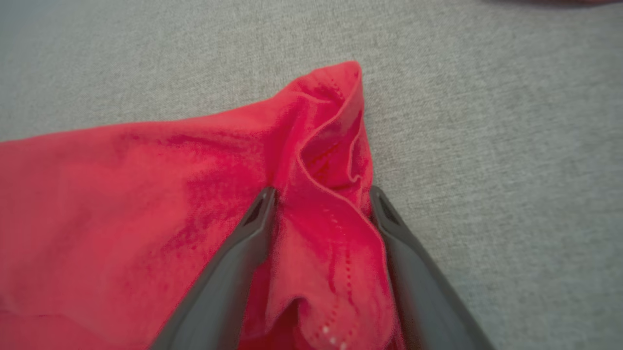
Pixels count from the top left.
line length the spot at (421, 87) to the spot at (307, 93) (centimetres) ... 5
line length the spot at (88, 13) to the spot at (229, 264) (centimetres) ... 27
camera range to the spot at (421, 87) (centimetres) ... 10
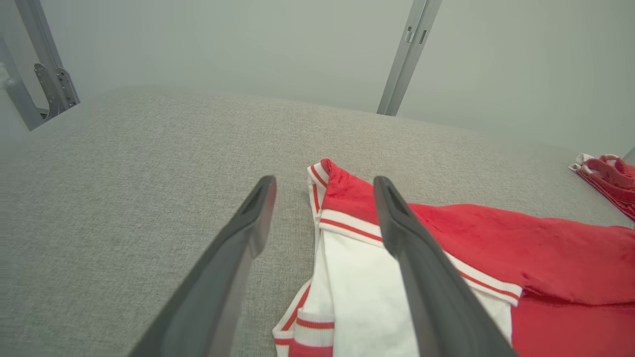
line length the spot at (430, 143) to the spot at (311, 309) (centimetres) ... 32
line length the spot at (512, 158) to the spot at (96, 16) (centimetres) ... 95
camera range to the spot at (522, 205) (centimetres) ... 29
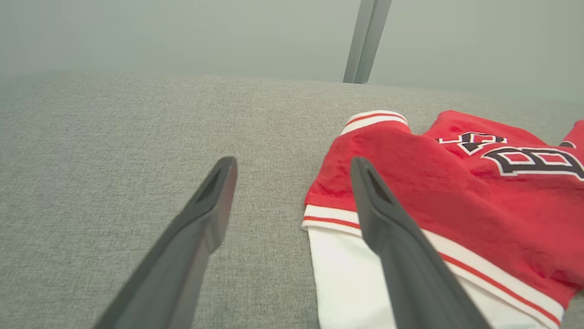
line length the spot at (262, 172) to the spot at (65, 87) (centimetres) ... 26
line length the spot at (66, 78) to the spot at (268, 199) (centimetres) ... 30
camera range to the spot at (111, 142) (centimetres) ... 23
